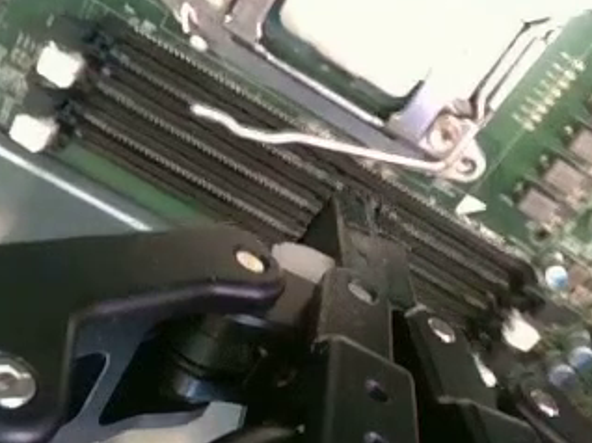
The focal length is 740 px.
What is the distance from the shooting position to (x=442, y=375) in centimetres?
10.8

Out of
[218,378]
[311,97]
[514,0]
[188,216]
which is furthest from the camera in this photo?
[188,216]

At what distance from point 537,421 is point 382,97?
0.109 metres

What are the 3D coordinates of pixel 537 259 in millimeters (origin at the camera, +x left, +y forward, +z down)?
(-72, 220, 12)

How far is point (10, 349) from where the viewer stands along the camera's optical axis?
0.073 metres

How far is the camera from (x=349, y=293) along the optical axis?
0.385ft

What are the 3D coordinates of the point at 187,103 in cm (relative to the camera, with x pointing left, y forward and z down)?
(2.9, 20.4, -3.2)

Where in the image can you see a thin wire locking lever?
[308, 140]

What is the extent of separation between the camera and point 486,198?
212mm

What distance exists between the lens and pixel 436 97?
192 millimetres

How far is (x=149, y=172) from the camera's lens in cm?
21.4

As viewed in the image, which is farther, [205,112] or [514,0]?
[205,112]

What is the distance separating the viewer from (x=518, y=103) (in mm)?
198

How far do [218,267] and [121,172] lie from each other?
0.390 ft

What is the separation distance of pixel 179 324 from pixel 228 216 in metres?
0.118

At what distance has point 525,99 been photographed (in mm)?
197

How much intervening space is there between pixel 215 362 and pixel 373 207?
0.065 meters

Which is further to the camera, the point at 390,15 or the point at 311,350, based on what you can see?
the point at 390,15
